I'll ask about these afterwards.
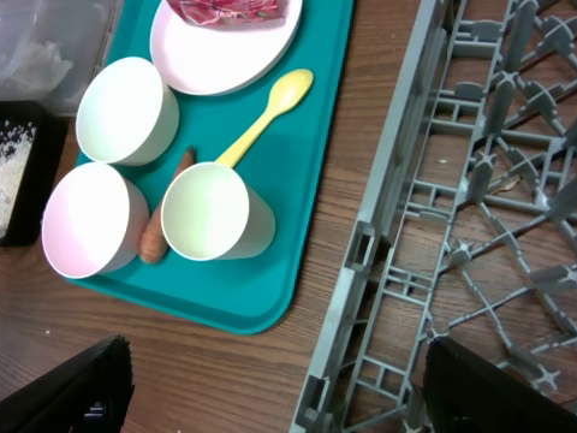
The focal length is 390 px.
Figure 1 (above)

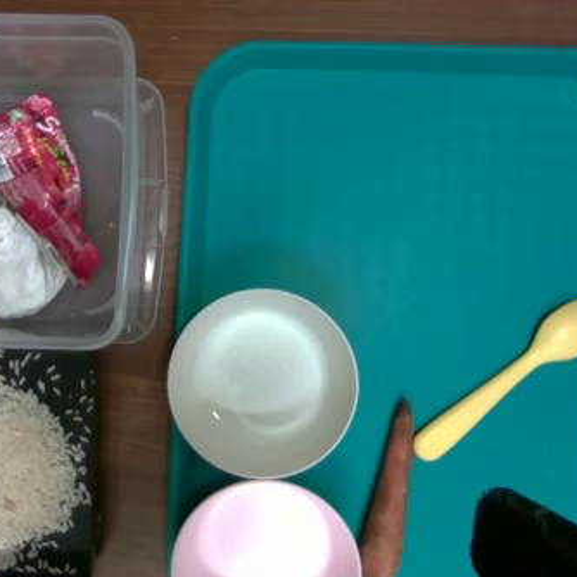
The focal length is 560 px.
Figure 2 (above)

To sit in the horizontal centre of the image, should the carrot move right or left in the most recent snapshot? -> Left.
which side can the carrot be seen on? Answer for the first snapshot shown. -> Left.
